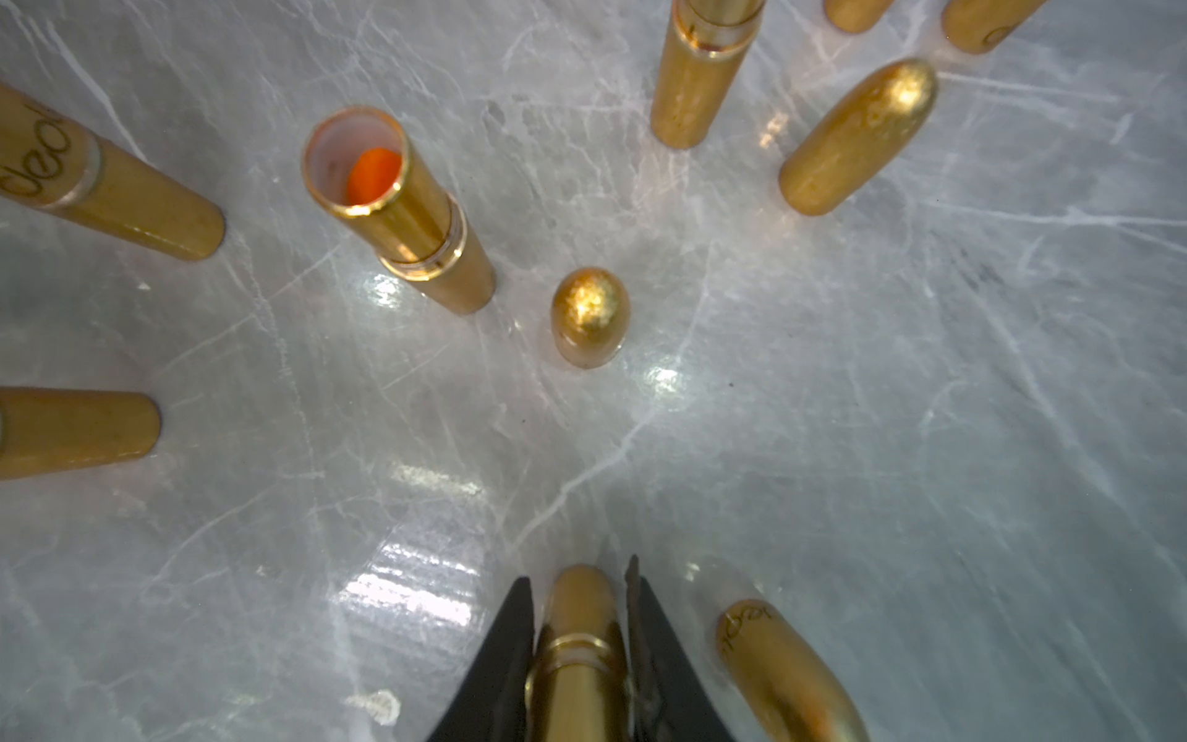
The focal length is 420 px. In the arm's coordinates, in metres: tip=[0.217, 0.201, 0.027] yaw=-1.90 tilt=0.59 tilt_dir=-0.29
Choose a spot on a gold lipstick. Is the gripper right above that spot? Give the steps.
Gold lipstick: at (582, 616)
Where the gripper would land: (583, 600)
Error right in the image ≈ 0.000 m
Error up in the image ≈ 0.000 m
Image right, in the arm's axes = (cos(yaw), sin(yaw)) = (cos(-1.90), sin(-1.90)) = (-0.323, -0.946)
Image up, in the arm's axes = (-sin(yaw), cos(yaw)) = (0.946, -0.323)
Move = error right × image right + error up × image up = 0.000 × (-0.323, -0.946) + 0.000 × (0.946, -0.323) = (0.000, 0.000) m
Goal = tip + move = (0.217, 0.201) + (0.000, 0.000) = (0.217, 0.201) m
Distance to move = √(0.000² + 0.000²) = 0.000 m
Lined up (within 0.02 m)? 0.000 < 0.02, so yes
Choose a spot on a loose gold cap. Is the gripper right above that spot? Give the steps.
Loose gold cap: at (783, 669)
Where the gripper would land: (583, 600)
Error right in the image ≈ 0.043 m
Error up in the image ≈ -0.011 m
Image right, in the arm's axes = (cos(yaw), sin(yaw)) = (cos(-1.90), sin(-1.90)) = (-0.323, -0.946)
Image up, in the arm's axes = (-sin(yaw), cos(yaw)) = (0.946, -0.323)
Move = error right × image right + error up × image up = 0.043 × (-0.323, -0.946) + (-0.011) × (0.946, -0.323) = (-0.024, -0.037) m
Goal = tip + move = (0.217, 0.201) + (-0.024, -0.037) = (0.193, 0.164) m
Distance to move = √((-0.024)² + (-0.037)²) = 0.044 m
Lined up (within 0.02 m)? 0.044 ≥ 0.02, so no
